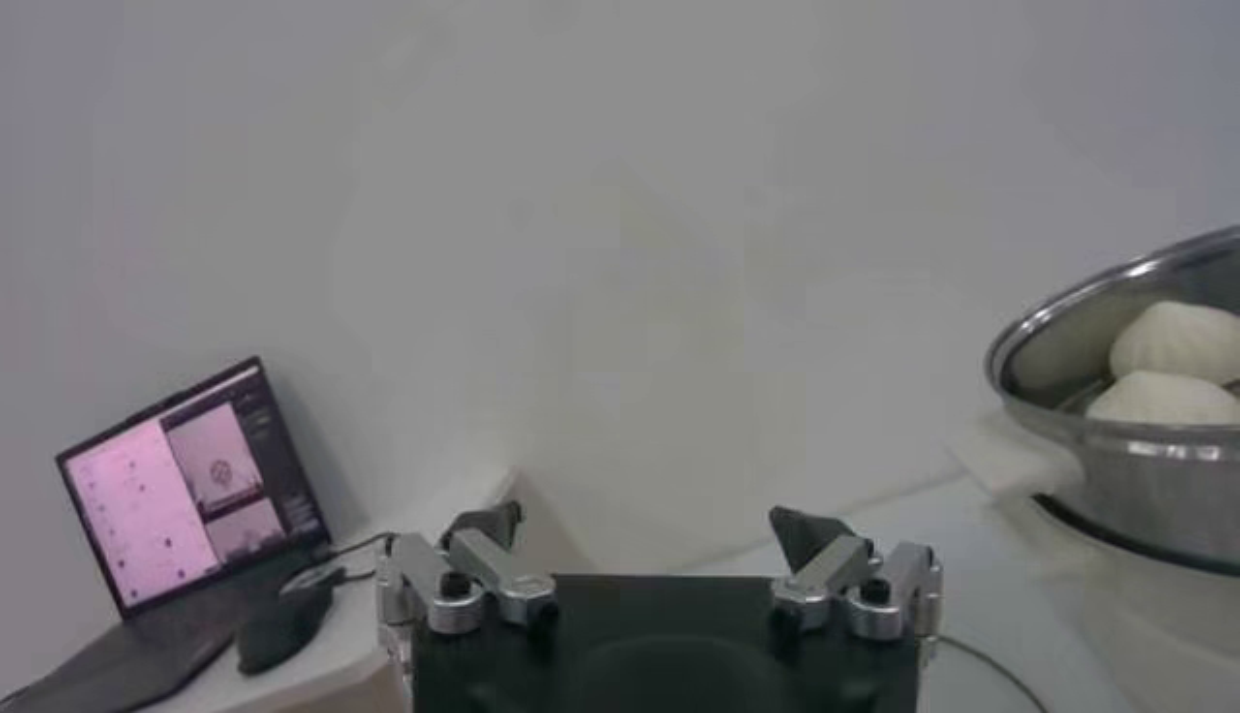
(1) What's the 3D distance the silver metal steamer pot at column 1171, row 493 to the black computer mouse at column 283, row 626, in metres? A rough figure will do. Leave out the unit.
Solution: 0.61
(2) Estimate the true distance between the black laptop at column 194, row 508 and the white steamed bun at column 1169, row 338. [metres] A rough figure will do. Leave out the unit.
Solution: 1.03
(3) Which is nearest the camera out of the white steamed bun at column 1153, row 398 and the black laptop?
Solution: white steamed bun
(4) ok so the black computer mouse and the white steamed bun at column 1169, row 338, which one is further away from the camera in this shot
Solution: black computer mouse
